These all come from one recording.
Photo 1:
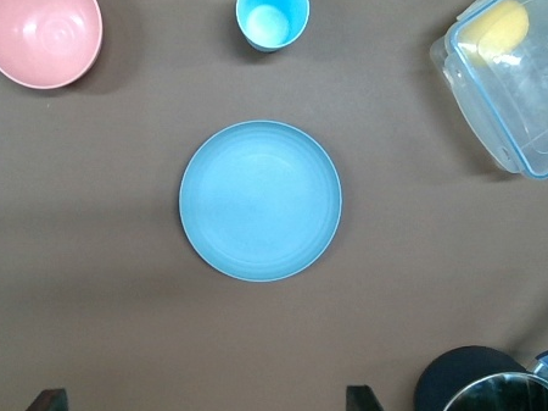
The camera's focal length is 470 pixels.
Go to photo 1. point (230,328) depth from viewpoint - 616 millimetres.
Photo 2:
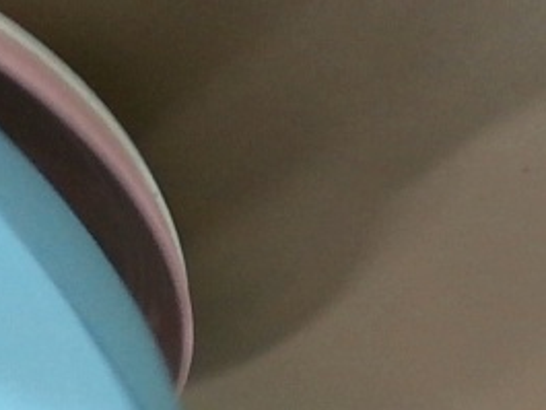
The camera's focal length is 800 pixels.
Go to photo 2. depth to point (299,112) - 198 millimetres.
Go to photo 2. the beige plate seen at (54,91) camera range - 148 millimetres.
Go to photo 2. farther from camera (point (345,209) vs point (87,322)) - Point (345,209).
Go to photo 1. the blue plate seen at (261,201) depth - 591 millimetres.
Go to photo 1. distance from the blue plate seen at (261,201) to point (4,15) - 369 millimetres.
